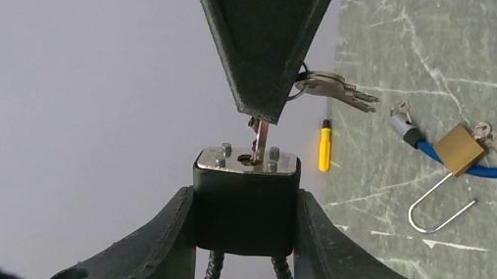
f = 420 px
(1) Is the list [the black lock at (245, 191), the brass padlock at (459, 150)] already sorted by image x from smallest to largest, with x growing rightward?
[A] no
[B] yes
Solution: [B]
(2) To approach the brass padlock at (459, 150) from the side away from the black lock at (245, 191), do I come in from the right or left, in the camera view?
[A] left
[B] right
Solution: [B]
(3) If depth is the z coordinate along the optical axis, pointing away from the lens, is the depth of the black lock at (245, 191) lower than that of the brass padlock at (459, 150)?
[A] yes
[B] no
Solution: [A]
